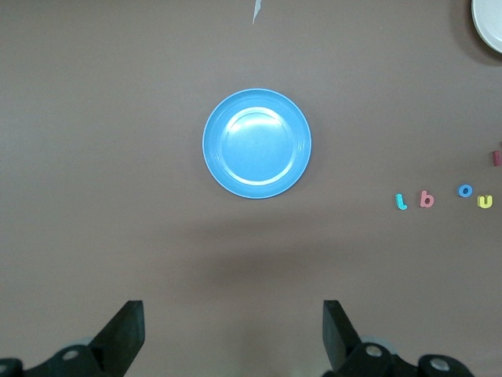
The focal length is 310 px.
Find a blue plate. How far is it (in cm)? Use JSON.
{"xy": [256, 141], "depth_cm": 56.6}
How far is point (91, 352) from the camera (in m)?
0.11
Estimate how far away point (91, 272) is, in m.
0.61
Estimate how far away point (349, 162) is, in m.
0.58
